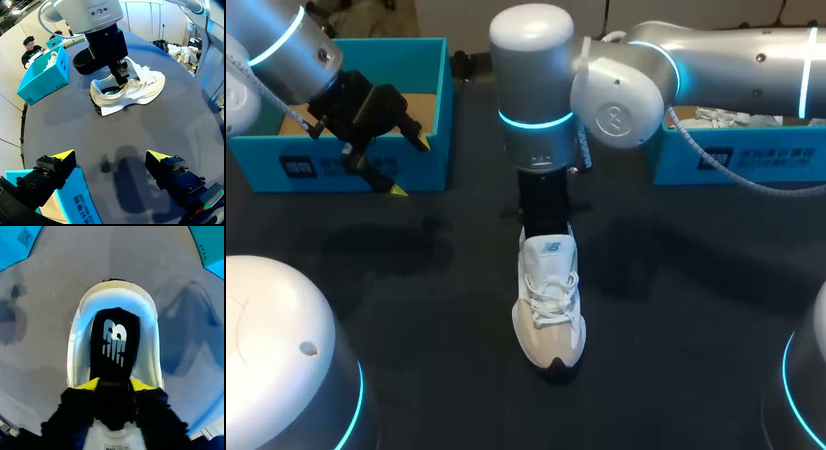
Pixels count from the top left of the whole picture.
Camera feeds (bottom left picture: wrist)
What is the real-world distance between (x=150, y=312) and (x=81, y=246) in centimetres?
19.4

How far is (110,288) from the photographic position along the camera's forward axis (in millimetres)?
54

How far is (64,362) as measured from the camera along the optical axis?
180 mm

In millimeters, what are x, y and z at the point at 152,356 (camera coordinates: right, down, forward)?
(36, 16, 95)

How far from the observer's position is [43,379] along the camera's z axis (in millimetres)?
184

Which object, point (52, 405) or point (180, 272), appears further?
point (52, 405)

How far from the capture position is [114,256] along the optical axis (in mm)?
156

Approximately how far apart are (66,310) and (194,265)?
289 millimetres

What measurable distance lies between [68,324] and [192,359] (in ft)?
0.826

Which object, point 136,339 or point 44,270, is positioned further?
point 44,270

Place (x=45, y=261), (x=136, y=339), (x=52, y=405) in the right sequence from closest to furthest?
1. (x=136, y=339)
2. (x=45, y=261)
3. (x=52, y=405)

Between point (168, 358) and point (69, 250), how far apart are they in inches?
10.85

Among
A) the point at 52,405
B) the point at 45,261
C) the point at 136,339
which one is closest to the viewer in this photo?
the point at 136,339

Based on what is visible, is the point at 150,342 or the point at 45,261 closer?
the point at 150,342

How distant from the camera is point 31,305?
162mm

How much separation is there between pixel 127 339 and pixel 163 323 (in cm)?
8.9

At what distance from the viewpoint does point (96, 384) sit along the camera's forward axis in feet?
0.307

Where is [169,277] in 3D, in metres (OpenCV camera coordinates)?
(0.105, -0.112, 0.164)

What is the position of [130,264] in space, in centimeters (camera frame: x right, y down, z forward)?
(3.0, -12.7, 15.9)

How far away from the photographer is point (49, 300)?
163mm

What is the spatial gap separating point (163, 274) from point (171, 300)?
0.050m

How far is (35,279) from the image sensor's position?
6.07 inches

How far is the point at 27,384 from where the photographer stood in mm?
186
